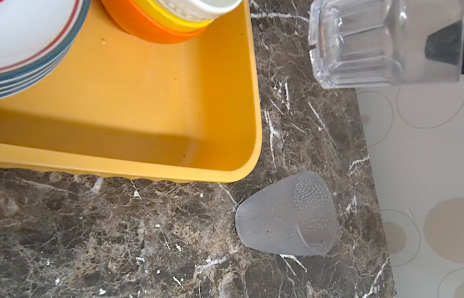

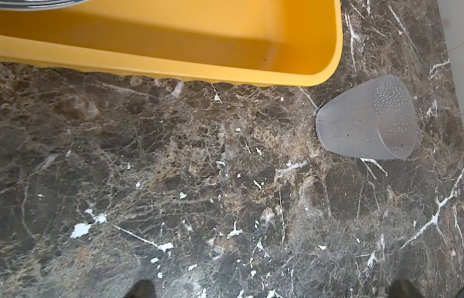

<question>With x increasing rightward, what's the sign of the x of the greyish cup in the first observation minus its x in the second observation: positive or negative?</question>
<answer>negative</answer>
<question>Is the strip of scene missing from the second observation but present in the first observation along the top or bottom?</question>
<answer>top</answer>
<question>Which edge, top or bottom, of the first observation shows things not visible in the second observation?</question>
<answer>top</answer>
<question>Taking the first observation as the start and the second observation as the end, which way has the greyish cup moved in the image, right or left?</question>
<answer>right</answer>
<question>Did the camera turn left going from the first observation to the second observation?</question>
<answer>yes</answer>
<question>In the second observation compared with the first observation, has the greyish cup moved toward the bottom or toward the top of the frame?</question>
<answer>toward the top</answer>
